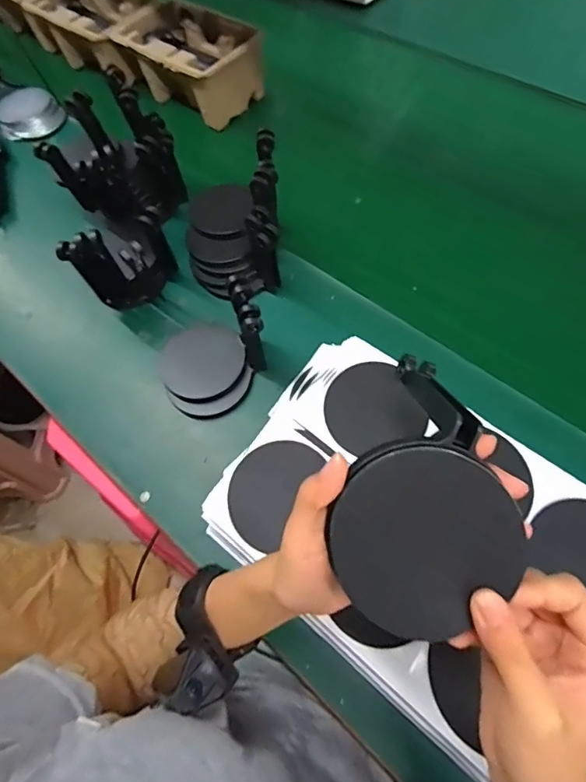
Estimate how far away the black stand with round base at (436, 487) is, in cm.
27.3
